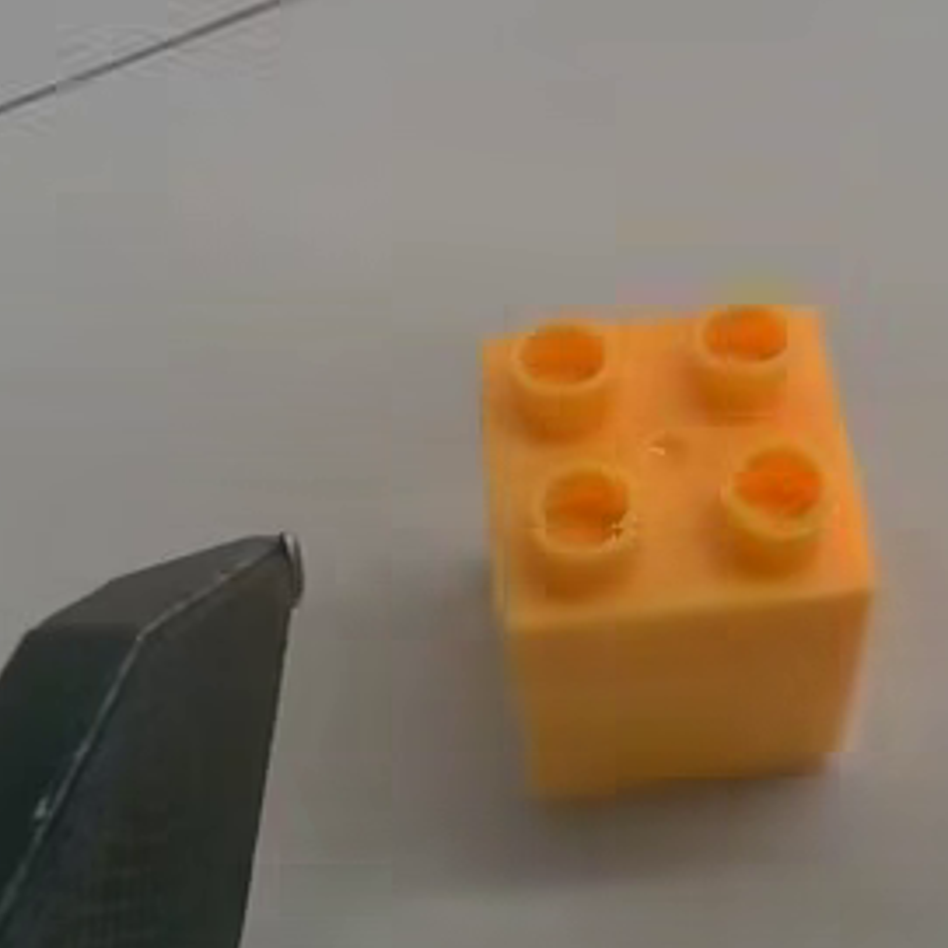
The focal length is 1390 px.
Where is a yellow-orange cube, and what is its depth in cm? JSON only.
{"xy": [669, 547], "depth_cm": 10.5}
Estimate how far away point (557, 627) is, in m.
0.102
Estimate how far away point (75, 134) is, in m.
0.185
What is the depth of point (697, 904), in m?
0.117
